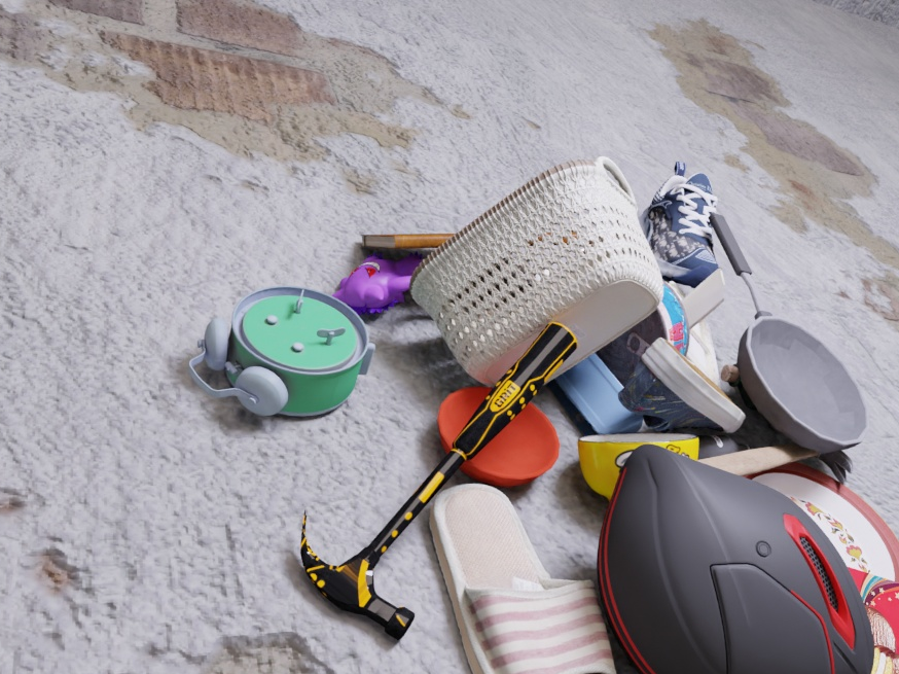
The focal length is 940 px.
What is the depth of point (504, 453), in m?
0.89
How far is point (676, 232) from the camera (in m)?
1.21
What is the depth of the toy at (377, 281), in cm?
100.4
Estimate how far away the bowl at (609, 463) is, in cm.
91.6
